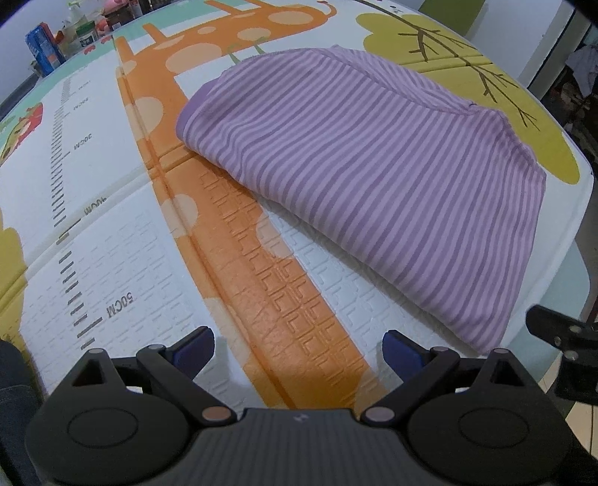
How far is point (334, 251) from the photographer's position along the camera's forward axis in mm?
195

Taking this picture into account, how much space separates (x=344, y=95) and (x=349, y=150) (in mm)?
67

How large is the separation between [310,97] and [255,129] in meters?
0.059

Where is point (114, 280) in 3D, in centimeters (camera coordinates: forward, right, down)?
(18.3, -14.6, 1.6)

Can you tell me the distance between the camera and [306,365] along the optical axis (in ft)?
0.555

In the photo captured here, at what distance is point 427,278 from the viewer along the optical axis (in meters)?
0.156

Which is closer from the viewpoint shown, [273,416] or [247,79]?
[273,416]

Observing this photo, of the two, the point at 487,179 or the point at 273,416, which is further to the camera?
the point at 487,179

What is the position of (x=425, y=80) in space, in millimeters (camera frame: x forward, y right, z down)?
(226, 132, -191)

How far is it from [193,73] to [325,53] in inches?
6.37

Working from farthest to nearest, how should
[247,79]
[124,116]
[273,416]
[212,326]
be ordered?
[124,116], [247,79], [212,326], [273,416]

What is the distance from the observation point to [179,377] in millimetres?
69

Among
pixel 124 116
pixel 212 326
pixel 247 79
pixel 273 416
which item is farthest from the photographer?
pixel 124 116

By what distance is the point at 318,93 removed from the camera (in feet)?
0.687

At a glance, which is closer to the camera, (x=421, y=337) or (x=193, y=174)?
(x=421, y=337)

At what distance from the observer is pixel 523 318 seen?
17.8cm

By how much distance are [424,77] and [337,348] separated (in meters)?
0.280

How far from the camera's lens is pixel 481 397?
2.16 inches

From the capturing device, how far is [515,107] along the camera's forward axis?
0.910ft

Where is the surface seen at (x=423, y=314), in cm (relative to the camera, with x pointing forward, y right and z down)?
(18.2, 8.7, 3.8)

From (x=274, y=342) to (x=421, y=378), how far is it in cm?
11.6

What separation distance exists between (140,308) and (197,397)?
0.146 meters

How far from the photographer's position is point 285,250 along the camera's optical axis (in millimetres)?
194
